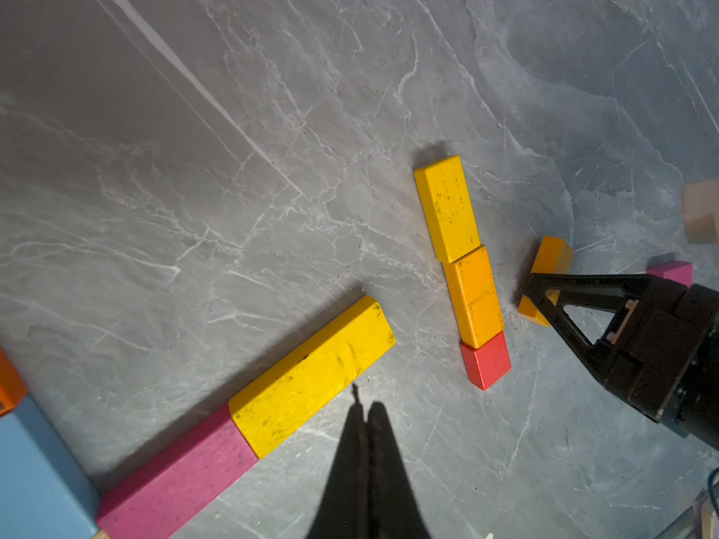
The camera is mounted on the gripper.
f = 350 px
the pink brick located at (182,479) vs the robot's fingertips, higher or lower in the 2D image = lower
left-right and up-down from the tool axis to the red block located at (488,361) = right: 0.083 m; down: 0.100 m
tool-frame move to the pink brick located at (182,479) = left: 0.086 m; down: 0.081 m; forward: 0.031 m
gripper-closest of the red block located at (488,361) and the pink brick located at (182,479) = the pink brick
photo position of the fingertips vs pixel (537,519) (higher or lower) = higher
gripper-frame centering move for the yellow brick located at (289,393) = left: 0.042 m; down: 0.064 m
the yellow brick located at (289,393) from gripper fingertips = 0.098 m
